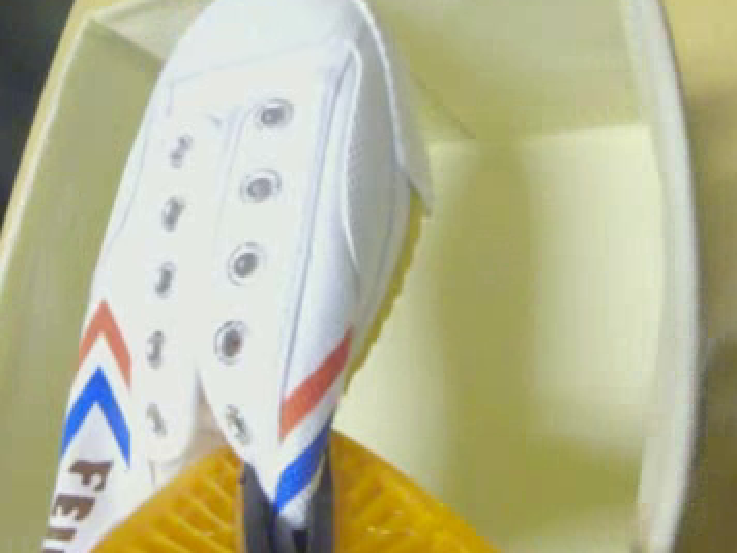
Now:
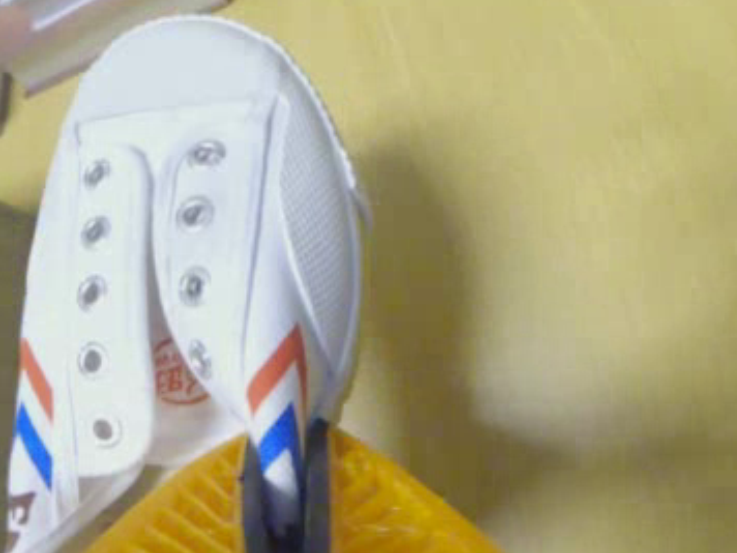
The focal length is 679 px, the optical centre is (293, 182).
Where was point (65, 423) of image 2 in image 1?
moved
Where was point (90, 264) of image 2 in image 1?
moved
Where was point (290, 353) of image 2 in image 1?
moved
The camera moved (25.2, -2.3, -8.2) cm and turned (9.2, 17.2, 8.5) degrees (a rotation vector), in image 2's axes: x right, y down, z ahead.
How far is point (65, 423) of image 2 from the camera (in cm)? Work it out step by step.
Match in image 1: it moved, so can't triangulate
Estimated depth ≈ 13.9 cm
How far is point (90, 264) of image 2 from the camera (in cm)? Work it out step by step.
Match in image 1: it moved, so can't triangulate
Estimated depth ≈ 15.3 cm
